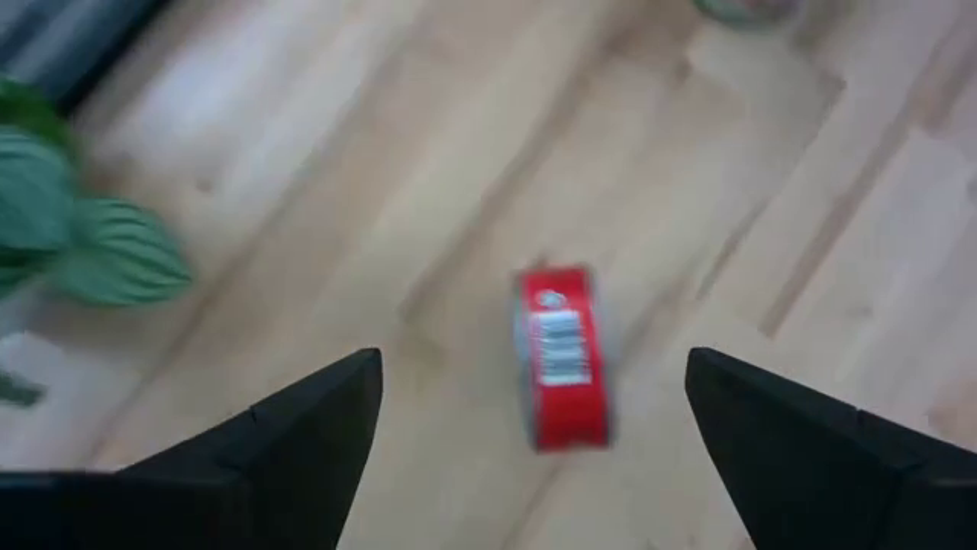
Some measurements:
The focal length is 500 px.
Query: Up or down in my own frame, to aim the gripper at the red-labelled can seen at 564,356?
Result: down
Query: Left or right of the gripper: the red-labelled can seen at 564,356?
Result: right
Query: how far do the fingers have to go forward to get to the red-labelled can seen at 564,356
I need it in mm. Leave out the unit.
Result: 72
